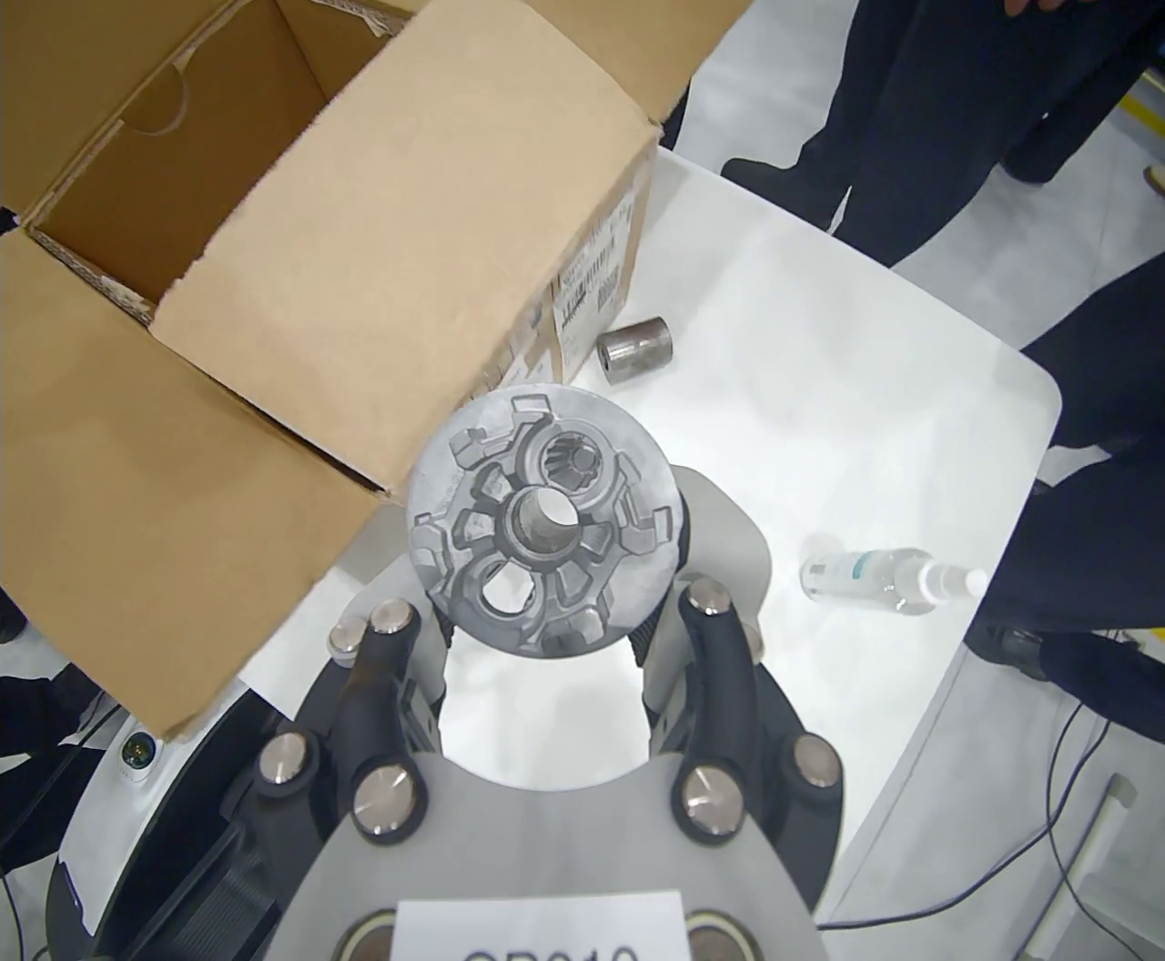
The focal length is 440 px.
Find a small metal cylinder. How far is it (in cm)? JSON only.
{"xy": [633, 353], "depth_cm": 33.4}
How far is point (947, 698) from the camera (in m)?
0.831
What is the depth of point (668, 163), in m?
0.391
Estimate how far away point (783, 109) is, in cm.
116.3
